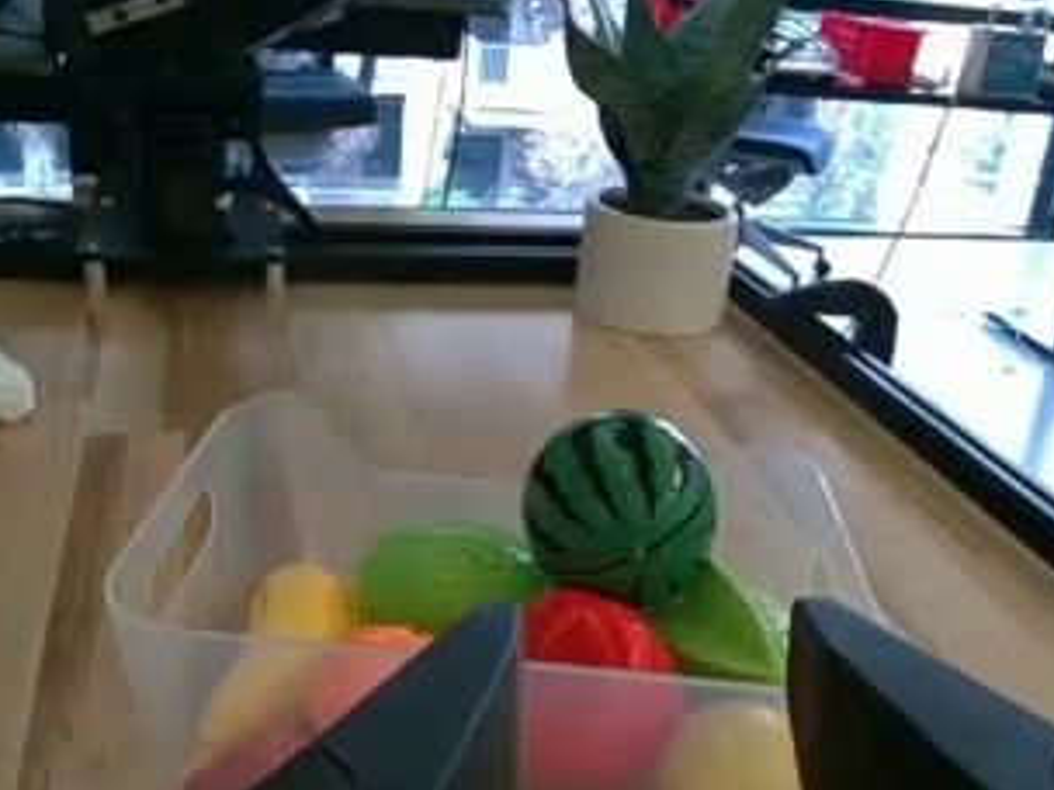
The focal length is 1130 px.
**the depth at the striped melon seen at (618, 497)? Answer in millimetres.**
341

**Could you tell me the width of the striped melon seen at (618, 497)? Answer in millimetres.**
59

